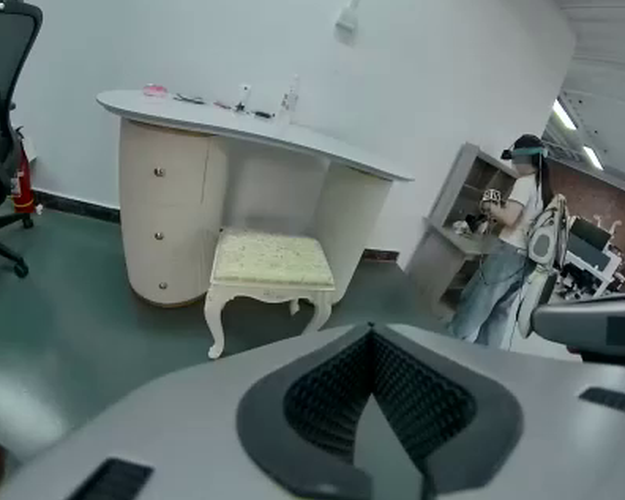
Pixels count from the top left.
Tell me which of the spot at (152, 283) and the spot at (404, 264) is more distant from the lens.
The spot at (404, 264) is the more distant one.
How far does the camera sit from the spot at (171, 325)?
I'd say 94.9 centimeters.
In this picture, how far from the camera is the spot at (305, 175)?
I'd estimate 130.3 centimeters.
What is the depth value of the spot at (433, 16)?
It's roughly 83.4 centimeters from the lens.
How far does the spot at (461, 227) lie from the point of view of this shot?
Approximately 147.6 centimeters.
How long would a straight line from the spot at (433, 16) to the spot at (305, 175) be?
Close to 121.7 centimeters.
